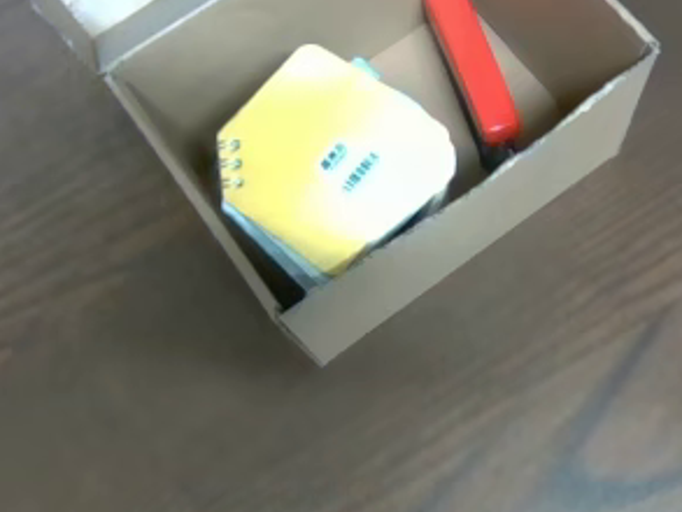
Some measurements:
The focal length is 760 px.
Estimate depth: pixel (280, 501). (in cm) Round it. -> 36
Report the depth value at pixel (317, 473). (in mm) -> 364
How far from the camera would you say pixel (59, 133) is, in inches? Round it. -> 18
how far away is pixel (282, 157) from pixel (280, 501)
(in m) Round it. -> 0.17
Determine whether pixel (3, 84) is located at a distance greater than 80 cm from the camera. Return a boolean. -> false
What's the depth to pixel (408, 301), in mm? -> 378
